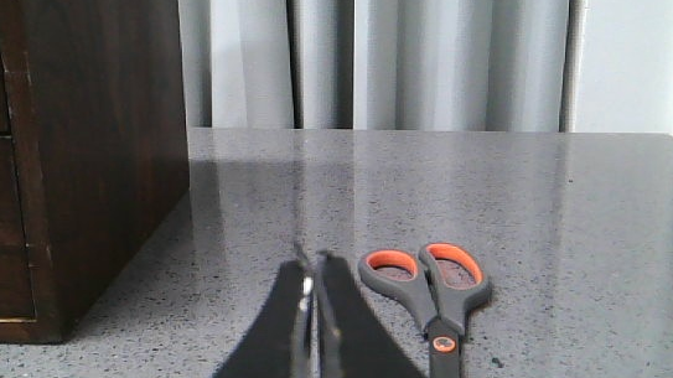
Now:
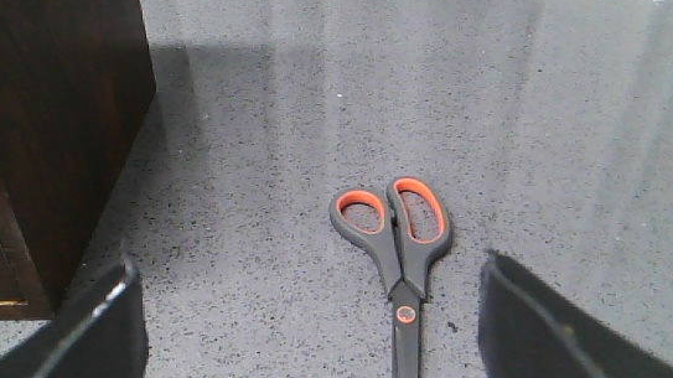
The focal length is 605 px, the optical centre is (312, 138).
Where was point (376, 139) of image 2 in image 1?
[406, 222]
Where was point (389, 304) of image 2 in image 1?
[425, 343]
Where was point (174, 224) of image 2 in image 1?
[195, 278]
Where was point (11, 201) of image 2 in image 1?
[44, 185]
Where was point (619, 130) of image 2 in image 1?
[660, 221]
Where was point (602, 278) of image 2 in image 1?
[663, 328]
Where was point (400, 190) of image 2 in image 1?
[434, 255]
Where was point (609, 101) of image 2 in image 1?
[645, 201]
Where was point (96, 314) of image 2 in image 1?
on the gripper
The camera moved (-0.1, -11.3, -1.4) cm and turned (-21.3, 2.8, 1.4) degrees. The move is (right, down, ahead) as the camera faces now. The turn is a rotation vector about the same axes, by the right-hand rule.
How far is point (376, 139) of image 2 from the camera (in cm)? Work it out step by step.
In image 1: (406, 222)
Lens distortion: small
Corrected for the turn = (406, 222) rotated by (21.3, -2.8, -1.4) degrees = (376, -8)
Disparity in y = -8 − 139 = -147 px
Pixels from centre = -8 − 138 = -146 px
Depth = (focal length × move down − pixels from centre × move ahead) / disparity = (605 × (-11.3) − (-146) × (-1.4)) / (-147) = (-6836.5 − 204.4) / (-147) = -7040.9 / (-147) = 47.9 cm
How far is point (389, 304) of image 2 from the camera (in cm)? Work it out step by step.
In image 1: (425, 343)
Lens distortion: small
Corrected for the turn = (425, 343) rotated by (21.3, -2.8, -1.4) degrees = (391, 108)
Disparity in y = 108 − 304 = -196 px
Pixels from centre = 108 − 138 = -30 px
Depth = (focal length × move down − pixels from centre × move ahead) / disparity = (605 × (-11.3) − (-30) × (-1.4)) / (-196) = (-6836.5 − 42) / (-196) = -6878.5 / (-196) = 35.1 cm
